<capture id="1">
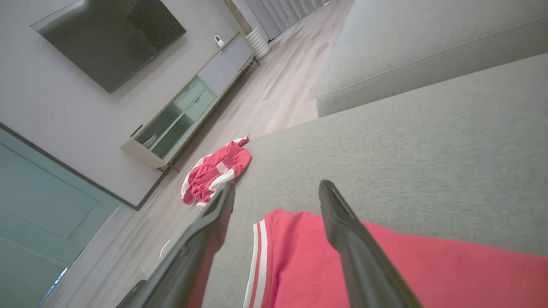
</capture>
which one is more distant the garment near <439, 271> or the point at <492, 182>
the point at <492, 182>
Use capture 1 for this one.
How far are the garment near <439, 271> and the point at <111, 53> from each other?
~2.706 m
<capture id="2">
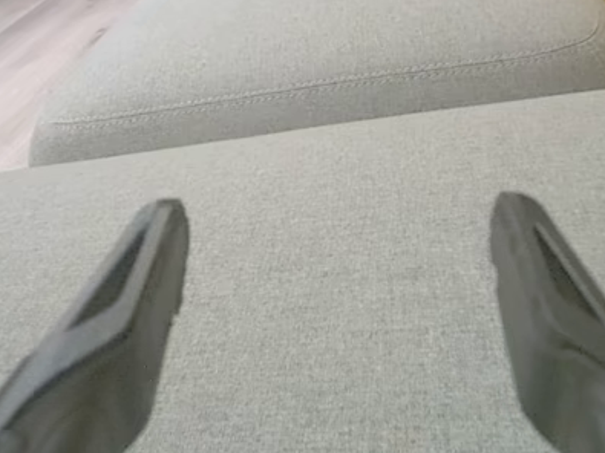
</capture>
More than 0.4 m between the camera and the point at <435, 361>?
no
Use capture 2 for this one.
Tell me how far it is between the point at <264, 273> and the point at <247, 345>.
~0.045 m
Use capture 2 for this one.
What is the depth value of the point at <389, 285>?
~0.298 m
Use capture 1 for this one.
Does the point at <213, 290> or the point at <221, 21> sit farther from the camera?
the point at <221, 21>
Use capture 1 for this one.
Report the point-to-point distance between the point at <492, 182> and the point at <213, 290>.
~0.312 m
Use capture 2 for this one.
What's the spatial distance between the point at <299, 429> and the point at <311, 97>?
~0.419 m
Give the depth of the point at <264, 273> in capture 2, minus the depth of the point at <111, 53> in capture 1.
-1.600 m
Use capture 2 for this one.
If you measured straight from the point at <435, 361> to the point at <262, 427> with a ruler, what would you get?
~0.062 m
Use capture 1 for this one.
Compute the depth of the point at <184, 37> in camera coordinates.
~2.572 m
